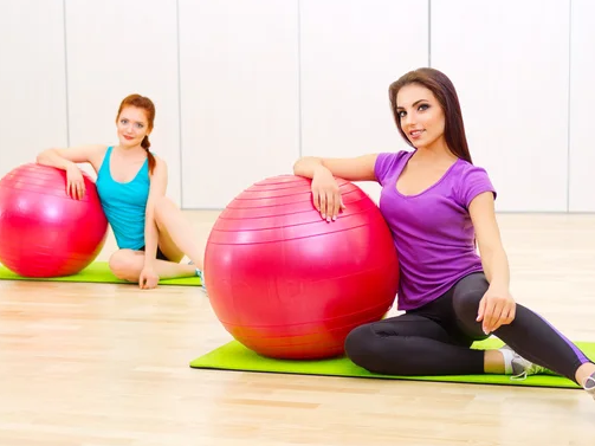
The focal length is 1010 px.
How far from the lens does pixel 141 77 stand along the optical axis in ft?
26.6

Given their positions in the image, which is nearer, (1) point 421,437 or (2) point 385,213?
(1) point 421,437

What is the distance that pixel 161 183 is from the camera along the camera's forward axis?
4.34m

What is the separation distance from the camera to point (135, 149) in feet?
14.7

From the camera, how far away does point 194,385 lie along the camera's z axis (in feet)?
8.79

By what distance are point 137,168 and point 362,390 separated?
2.15 m

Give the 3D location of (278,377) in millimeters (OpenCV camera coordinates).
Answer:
(-51, 419, 2725)

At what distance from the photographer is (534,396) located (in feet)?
8.16

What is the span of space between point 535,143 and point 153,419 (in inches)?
219

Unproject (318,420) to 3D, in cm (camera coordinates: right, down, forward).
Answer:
(5, 45, 232)

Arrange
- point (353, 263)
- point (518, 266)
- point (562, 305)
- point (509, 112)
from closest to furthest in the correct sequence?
point (353, 263) → point (562, 305) → point (518, 266) → point (509, 112)

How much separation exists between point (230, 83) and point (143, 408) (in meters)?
5.74

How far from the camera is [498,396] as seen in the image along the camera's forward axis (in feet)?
8.16

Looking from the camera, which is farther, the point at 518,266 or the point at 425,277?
the point at 518,266

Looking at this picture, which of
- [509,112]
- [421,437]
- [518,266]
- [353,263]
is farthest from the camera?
[509,112]

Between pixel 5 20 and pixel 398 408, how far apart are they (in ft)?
22.8

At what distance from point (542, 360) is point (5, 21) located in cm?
703

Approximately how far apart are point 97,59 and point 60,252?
410 cm

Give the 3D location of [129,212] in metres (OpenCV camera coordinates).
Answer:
(-0.73, -0.05, 4.41)

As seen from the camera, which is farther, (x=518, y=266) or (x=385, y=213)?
(x=518, y=266)

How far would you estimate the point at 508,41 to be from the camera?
738 centimetres

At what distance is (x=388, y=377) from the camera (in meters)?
2.70

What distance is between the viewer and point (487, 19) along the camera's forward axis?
291 inches
